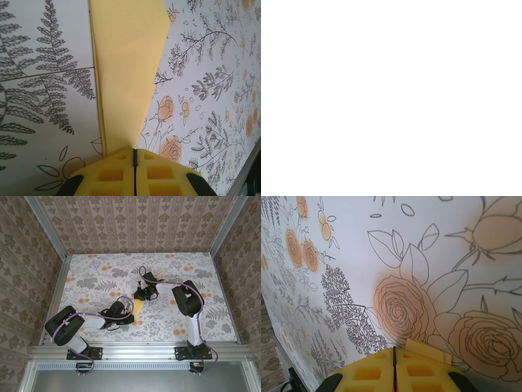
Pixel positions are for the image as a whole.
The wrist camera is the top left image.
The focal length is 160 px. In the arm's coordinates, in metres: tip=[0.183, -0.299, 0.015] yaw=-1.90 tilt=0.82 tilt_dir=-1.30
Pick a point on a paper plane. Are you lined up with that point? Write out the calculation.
Paper plane: pixel (126, 61)
Where the gripper would land, going straight down: (130, 154)
Error right in the image ≈ -0.004 m
Error up in the image ≈ 0.056 m
Image right, in the arm's axes = (cos(yaw), sin(yaw)) = (cos(-1.90), sin(-1.90)) = (-0.323, -0.946)
Image up, in the arm's axes = (-sin(yaw), cos(yaw)) = (0.946, -0.323)
Move = error right × image right + error up × image up = -0.004 × (-0.323, -0.946) + 0.056 × (0.946, -0.323) = (0.054, -0.014) m
New position = tip + move = (0.183, -0.299) + (0.054, -0.014) = (0.237, -0.313) m
Distance to move = √(0.054² + (-0.014)²) = 0.056 m
Lined up (within 0.02 m)? 0.056 ≥ 0.02, so no
